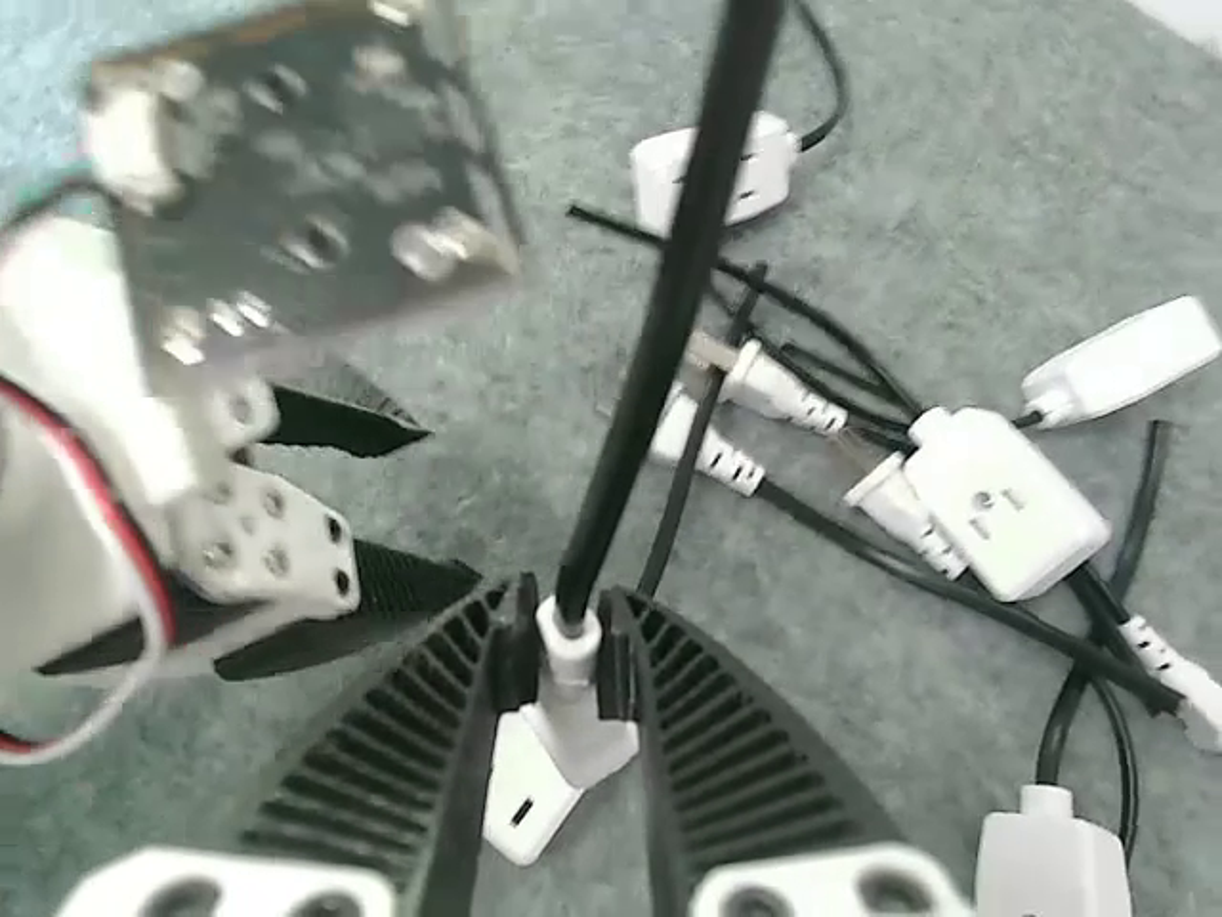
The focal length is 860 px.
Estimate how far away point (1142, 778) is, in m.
0.23
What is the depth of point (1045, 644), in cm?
23.9
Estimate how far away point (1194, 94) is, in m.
0.33
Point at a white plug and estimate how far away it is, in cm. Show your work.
Location: (1148, 352)
Edge pixels: (1103, 331), (1138, 401)
Size in the image = √((1138 − 1103)² + (401 − 331)²) = 78 px
True size ≈ 2.3 cm
Depth = focal length × true size / size in the image = 860 × 2.3 / 78 = 25.4 cm
